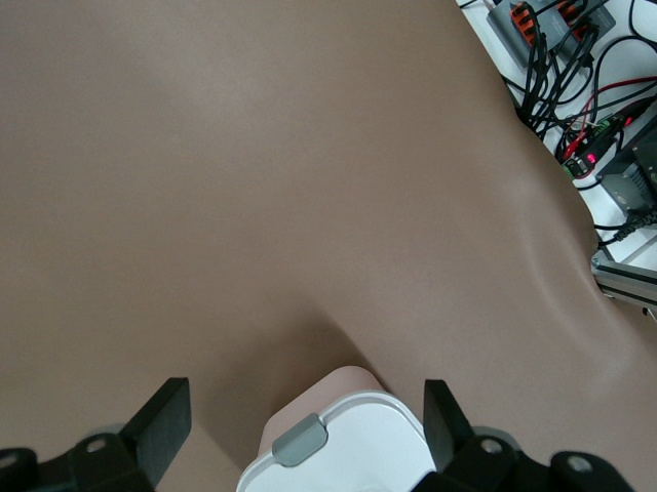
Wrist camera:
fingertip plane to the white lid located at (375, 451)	11 in
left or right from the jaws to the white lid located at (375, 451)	right
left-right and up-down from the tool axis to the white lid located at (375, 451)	right: 2 in / down: 8 in
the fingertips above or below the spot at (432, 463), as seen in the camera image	above
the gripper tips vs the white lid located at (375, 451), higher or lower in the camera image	higher
